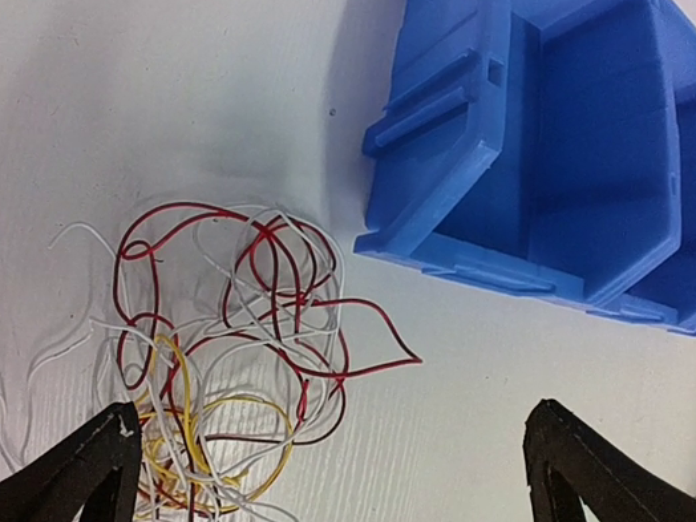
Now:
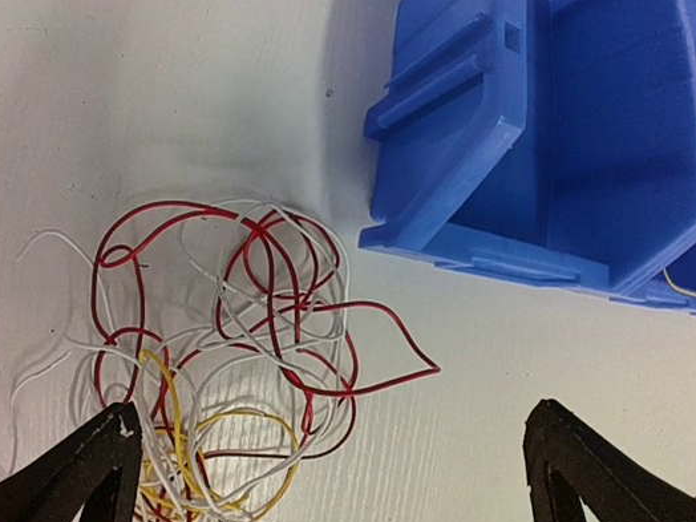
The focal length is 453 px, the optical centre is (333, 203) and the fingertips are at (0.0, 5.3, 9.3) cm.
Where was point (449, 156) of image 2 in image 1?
[435, 173]
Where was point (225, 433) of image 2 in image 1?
[225, 418]
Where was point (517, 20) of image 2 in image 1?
[500, 57]
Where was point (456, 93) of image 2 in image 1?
[444, 118]
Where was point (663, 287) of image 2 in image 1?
[637, 302]
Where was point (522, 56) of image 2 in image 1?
[502, 89]
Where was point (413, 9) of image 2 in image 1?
[412, 38]
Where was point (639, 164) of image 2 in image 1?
[616, 186]
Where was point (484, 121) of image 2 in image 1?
[466, 144]
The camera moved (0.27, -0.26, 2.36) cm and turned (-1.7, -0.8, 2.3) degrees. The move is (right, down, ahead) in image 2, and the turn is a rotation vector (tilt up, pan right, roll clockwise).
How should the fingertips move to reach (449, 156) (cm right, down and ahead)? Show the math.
Same point in image 1: (435, 173)
Lens distortion: small
With the camera's turn undone = (435, 173) rotated by (1.7, 0.8, -2.3) degrees = (440, 155)
Shift in x = 440 - 449 = -9 px, too small to triangulate
Estimated depth ≈ 14.7 cm
Right of the camera ≈ 3.9 cm
Down from the camera ≈ -1.6 cm
From the fingertips = (right, down, depth) - fingertips = (3.9, -1.6, 14.7) - (0.0, 5.3, 9.3) = (3.9, -6.9, 5.4) cm
If I closed now, would that point be between the fingertips? no
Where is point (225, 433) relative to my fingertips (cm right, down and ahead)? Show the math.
Same point in image 1: (225, 418)
Lens distortion: too large to triangulate
Estimated depth ≈ 18.9 cm
Right of the camera ≈ -5.1 cm
Down from the camera ≈ 10.7 cm
From the fingertips = (right, down, depth) - fingertips = (-5.1, 10.7, 18.9) - (0.0, 5.3, 9.3) = (-5.1, 5.4, 9.6) cm
If I closed now, would that point be between the fingertips? no
